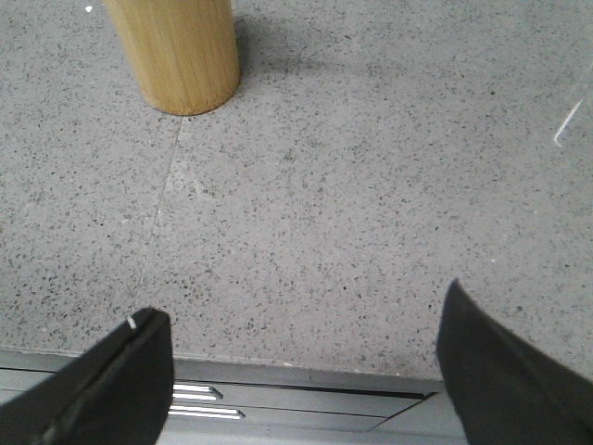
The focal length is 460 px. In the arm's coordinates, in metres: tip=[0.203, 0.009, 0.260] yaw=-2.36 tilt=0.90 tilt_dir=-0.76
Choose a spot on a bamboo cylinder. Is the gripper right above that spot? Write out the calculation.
Bamboo cylinder: at (178, 42)
Going straight down, the gripper lands at: (314, 415)
Offset right in the picture: about -0.078 m
Offset up in the picture: about 0.208 m
Picture right, in the arm's axes = (cos(yaw), sin(yaw)) = (cos(-2.36), sin(-2.36)) = (-0.710, -0.704)
Picture up, in the arm's axes = (-sin(yaw), cos(yaw)) = (0.704, -0.710)
Move = offset right * picture right + offset up * picture up = -0.078 * (-0.710, -0.704) + 0.208 * (0.704, -0.710) = (0.202, -0.093) m
Target = tip + move = (0.203, 0.009) + (0.202, -0.093) = (0.405, -0.084) m
Distance to move = sqrt(0.202^2 + (-0.093)^2) = 0.222 m
Lined up (within 0.02 m)? 0.222 >= 0.02, so no
